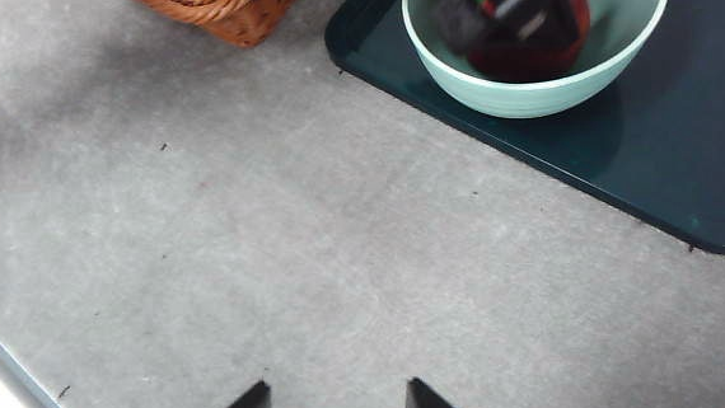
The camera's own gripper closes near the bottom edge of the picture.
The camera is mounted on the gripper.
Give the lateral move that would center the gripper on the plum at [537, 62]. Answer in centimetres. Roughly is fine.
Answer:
right 10 centimetres
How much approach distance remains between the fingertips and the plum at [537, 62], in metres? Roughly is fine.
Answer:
0.20 metres
